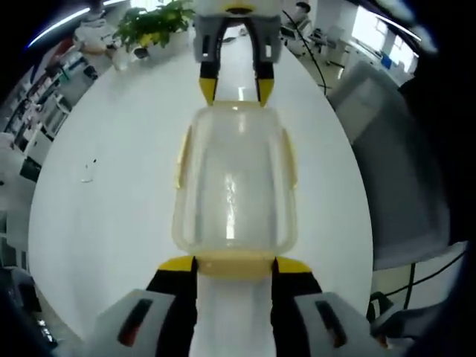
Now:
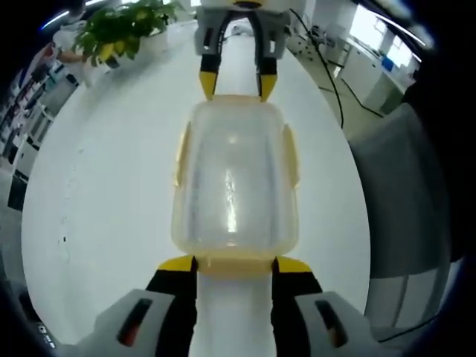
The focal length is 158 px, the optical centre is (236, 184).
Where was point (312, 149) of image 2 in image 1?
[295, 96]
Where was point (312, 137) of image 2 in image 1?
[296, 91]
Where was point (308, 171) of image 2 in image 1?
[292, 105]
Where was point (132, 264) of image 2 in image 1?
[163, 154]
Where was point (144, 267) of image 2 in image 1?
[173, 154]
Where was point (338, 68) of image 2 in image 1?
[341, 69]
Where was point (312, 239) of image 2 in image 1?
[299, 138]
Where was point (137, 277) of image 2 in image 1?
[164, 163]
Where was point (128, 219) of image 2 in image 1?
[166, 129]
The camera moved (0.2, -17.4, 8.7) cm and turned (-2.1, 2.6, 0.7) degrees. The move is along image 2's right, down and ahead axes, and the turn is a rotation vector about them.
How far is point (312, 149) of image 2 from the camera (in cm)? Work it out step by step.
Same point in image 1: (295, 96)
Lens distortion: too large to triangulate
Estimated depth ≈ 24.1 cm
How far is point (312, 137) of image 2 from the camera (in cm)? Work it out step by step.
Same point in image 1: (296, 91)
Lens distortion: too large to triangulate
Estimated depth ≈ 25.2 cm
